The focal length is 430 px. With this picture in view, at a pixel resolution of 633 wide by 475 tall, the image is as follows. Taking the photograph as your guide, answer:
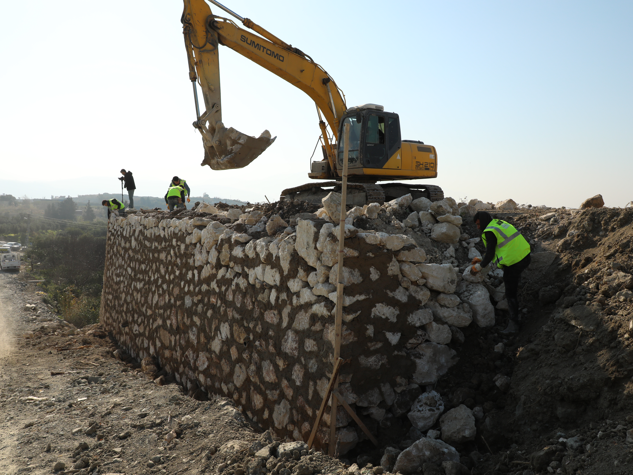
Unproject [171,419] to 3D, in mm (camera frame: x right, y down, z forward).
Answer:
(-1609, 2016, 4767)

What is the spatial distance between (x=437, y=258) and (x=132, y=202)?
11616 mm

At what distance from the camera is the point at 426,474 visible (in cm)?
284

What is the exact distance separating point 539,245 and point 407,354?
2.38 metres

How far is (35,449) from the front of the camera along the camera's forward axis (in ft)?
15.1

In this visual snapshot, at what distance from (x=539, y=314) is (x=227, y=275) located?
11.1ft

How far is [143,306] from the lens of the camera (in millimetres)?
8128

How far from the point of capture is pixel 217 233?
5519 mm

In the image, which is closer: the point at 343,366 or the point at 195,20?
the point at 343,366

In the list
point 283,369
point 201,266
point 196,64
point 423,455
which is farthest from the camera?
point 196,64

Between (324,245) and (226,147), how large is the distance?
4.56 m

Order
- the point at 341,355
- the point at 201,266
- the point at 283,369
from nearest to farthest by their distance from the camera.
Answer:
1. the point at 341,355
2. the point at 283,369
3. the point at 201,266

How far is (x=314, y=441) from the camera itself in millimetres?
3611

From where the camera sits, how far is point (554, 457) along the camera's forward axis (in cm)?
263

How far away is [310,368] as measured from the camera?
3789 mm

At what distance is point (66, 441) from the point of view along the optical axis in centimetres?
466

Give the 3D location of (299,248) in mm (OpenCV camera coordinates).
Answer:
(-154, 101, 3972)

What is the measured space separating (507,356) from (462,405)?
704mm

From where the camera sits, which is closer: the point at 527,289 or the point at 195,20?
the point at 527,289

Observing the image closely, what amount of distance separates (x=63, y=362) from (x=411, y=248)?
7.59 metres

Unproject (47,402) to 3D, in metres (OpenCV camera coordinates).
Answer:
(-3.78, 2.32, 6.06)

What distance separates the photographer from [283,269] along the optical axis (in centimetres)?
416

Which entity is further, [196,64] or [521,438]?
[196,64]
